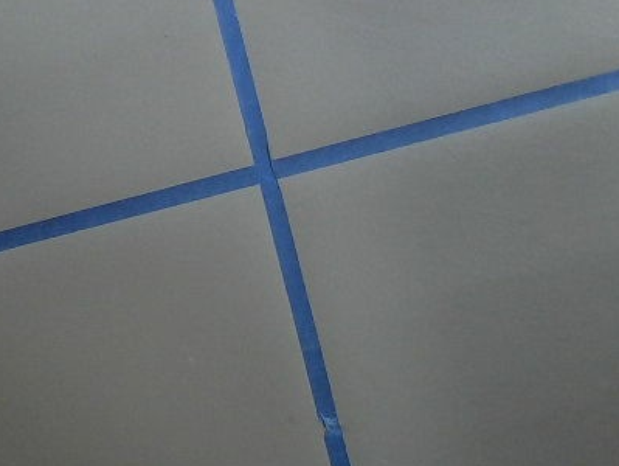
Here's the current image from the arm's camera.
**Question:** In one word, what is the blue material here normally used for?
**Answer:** Masking

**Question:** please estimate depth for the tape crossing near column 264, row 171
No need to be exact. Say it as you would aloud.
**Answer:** thirty-seven centimetres

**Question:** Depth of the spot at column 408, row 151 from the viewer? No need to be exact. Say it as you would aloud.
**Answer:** thirty-seven centimetres

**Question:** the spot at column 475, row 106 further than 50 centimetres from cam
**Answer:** no

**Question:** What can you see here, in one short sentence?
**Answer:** Strips of blue tape cross on a plain grey surface.

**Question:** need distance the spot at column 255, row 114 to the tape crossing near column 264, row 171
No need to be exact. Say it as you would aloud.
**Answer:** three centimetres

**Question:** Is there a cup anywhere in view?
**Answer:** No, there's no cup.

